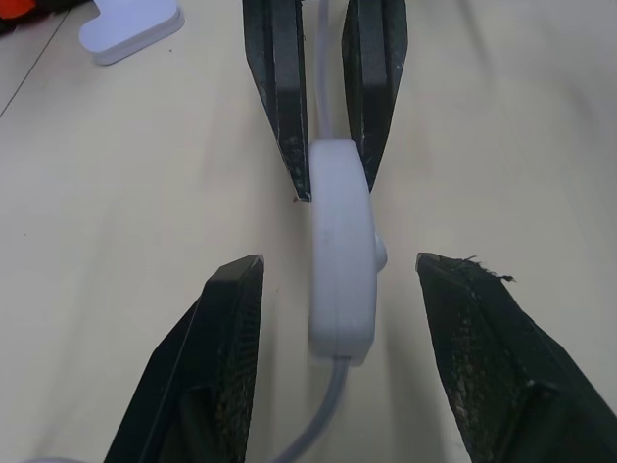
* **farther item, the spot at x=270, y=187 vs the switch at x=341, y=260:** The spot at x=270, y=187
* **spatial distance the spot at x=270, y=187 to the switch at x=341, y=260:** 120 mm
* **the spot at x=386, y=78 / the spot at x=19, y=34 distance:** 345 mm
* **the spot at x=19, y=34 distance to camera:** 308 mm
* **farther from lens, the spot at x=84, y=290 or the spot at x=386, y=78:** The spot at x=84, y=290
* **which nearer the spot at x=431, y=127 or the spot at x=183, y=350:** The spot at x=183, y=350
